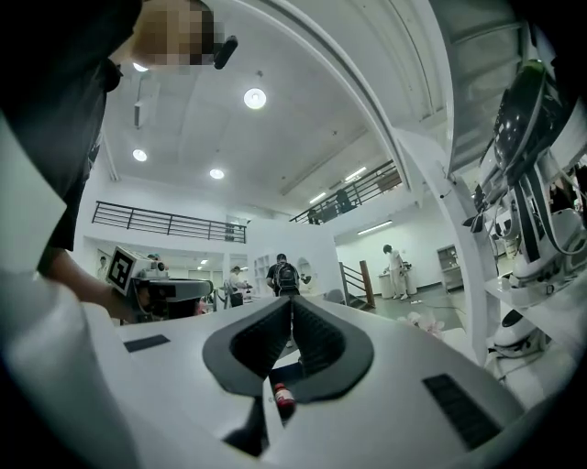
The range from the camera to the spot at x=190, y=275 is 6.96 m.
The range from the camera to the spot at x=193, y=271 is 7.18 m.
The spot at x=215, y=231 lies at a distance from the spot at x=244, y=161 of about 3.11 m.
